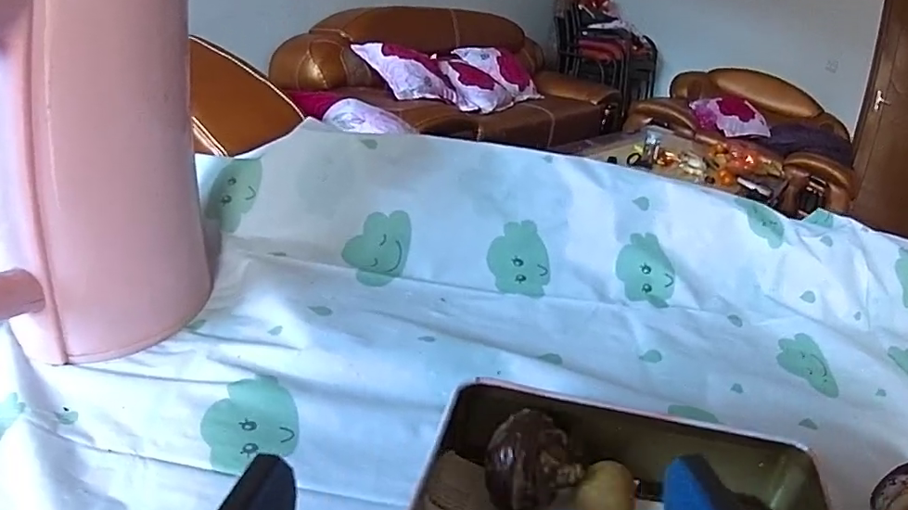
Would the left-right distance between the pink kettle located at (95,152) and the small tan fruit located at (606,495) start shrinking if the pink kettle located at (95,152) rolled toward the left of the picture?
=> No.
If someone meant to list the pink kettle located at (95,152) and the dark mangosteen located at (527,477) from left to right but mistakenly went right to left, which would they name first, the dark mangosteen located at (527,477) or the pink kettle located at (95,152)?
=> The dark mangosteen.
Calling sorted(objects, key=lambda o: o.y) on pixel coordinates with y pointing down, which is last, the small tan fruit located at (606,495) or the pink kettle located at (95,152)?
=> The small tan fruit.
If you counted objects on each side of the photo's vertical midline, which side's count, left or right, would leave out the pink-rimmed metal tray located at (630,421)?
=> Left.
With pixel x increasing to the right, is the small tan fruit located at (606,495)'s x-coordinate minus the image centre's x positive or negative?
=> Positive.
